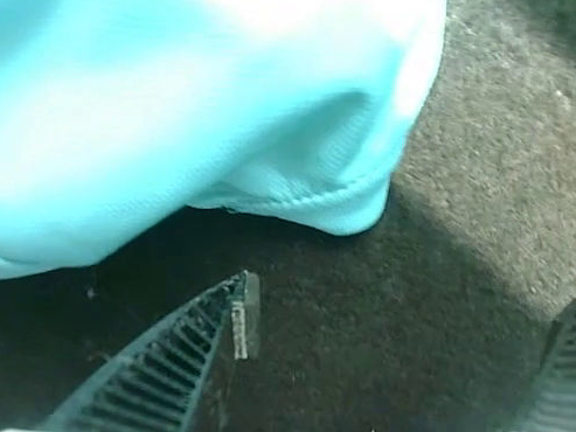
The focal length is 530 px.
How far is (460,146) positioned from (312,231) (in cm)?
5.6

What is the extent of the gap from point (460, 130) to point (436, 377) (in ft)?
0.28

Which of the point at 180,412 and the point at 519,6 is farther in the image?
the point at 519,6

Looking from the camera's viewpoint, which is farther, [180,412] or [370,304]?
[370,304]

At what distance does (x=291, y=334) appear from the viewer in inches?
7.32

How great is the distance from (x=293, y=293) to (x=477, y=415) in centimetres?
7.7

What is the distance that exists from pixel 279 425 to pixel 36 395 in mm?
88

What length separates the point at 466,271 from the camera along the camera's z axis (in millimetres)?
181

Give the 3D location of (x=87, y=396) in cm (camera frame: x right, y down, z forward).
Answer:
(-3.4, 3.0, 9.0)

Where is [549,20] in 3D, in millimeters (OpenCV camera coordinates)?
(82, -61, 168)

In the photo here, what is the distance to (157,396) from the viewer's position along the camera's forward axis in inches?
3.64

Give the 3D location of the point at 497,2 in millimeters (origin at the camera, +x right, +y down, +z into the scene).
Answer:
(65, -67, 167)

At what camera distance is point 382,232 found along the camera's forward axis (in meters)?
0.18

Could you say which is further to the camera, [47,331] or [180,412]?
[47,331]

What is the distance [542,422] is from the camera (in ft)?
0.28

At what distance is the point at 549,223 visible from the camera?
178 millimetres

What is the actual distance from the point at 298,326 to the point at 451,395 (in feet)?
0.19

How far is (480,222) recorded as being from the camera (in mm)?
178

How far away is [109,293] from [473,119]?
5.35 inches

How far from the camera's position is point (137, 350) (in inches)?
3.97

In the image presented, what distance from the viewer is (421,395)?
18.9cm
